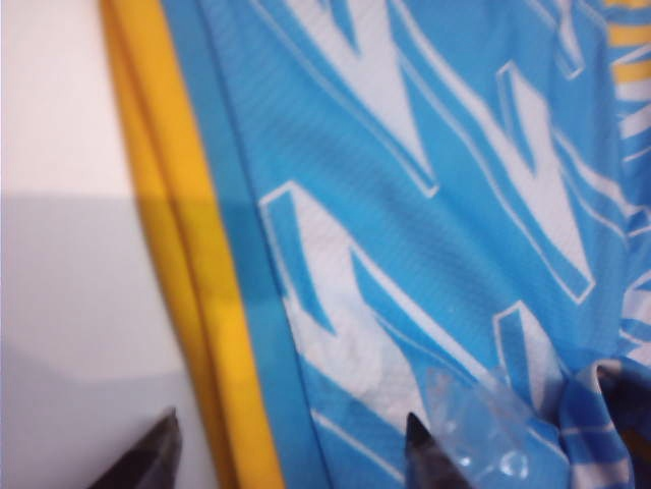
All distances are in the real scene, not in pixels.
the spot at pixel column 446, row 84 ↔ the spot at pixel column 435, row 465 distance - 131 mm
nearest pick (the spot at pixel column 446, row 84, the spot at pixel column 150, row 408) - The spot at pixel column 150, row 408
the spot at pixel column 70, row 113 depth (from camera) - 103 mm
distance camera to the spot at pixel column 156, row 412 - 103 mm
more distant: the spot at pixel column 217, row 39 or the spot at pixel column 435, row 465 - The spot at pixel column 217, row 39
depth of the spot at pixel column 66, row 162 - 101 mm
